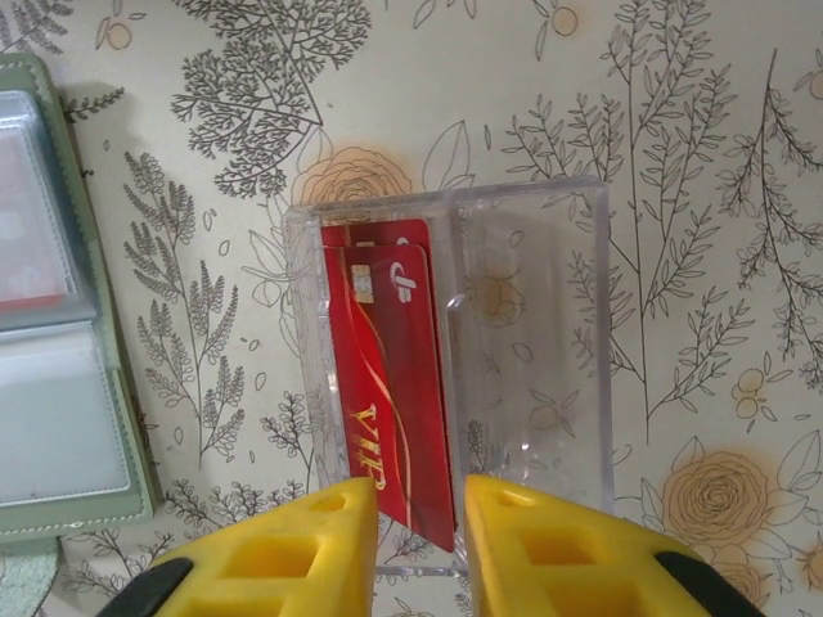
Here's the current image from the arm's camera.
Would moving right or moving left take the gripper away from the green cover @ [61, 517]?
=> Right.
To get the red credit card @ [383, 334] over to the green cover @ [61, 517], would it have to go right or left in the image?
=> Left.
Relative to the green cover @ [61, 517], is the red credit card up or down in the image?
=> Up.
